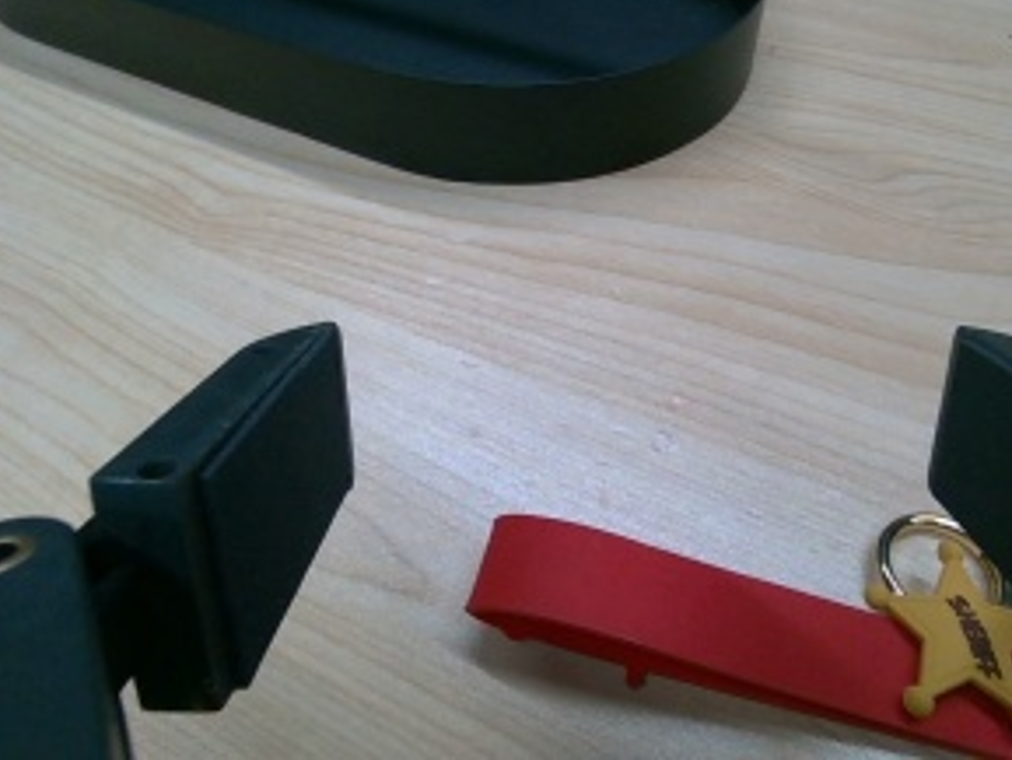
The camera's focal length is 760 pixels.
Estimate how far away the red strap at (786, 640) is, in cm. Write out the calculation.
True size ≈ 1.8 cm
Endpoints: (768, 703), (801, 592)
Size in the image = √((801 − 768)² + (703 − 592)²) = 116 px
Distance from the camera = focal length × true size ÷ size in the image = 760 × 1.8 ÷ 116 = 11.8 cm
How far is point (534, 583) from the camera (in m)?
0.119
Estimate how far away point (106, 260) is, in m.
0.184
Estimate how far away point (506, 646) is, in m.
0.126
